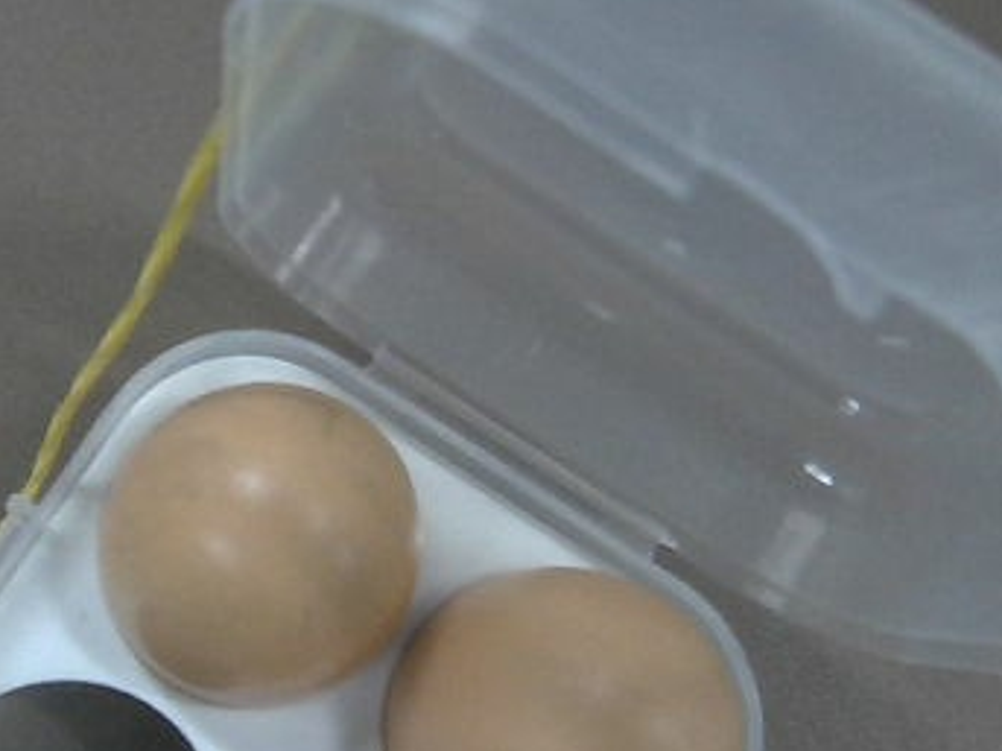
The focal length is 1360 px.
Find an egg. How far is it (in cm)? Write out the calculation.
Location: (258, 547)
Edges: (258, 384), (258, 702)
Span in pixels = 702 - 384 = 318 px
Real span: about 3.9 cm
Distance from the camera = focal length * real span / span in pixels = 1360 * 3.9 / 318 = 16.7 cm
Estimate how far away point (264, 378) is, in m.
0.19
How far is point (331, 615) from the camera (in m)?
0.16
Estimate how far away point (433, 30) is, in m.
0.17
